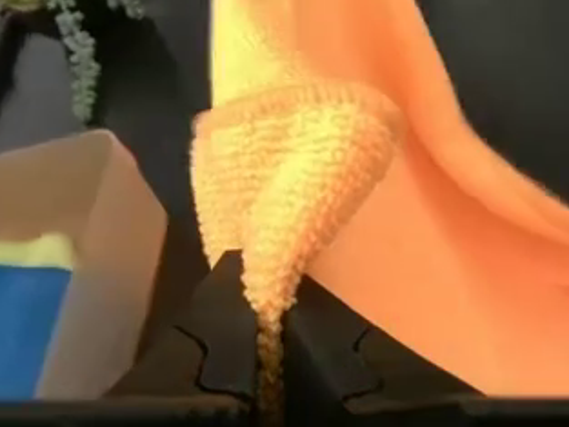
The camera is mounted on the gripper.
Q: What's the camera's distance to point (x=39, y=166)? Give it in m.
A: 0.342 metres
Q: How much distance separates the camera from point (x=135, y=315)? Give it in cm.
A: 31.1 centimetres
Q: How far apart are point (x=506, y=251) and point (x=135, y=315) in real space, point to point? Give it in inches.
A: 7.2 inches
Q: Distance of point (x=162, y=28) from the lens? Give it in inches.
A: 18.6 inches
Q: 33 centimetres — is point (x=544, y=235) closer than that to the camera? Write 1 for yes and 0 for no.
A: 1
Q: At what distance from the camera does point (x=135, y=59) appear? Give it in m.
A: 0.467 metres
